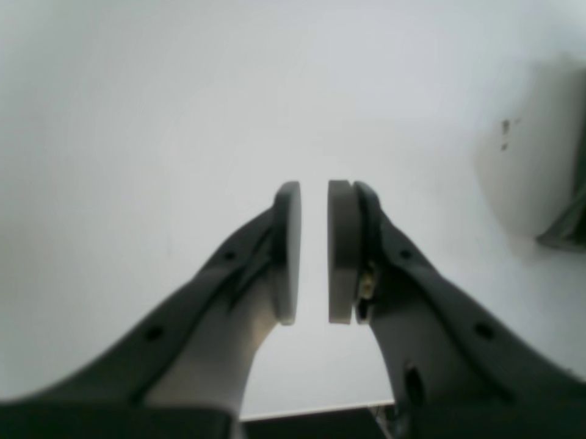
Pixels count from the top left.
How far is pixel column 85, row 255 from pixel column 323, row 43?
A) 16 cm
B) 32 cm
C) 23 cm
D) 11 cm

C

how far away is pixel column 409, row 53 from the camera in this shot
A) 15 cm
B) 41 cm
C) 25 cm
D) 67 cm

C

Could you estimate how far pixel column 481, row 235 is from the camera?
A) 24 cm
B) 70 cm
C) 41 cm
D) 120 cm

A

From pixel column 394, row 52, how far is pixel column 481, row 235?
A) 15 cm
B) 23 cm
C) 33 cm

A

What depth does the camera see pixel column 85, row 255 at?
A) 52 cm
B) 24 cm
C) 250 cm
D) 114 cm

B

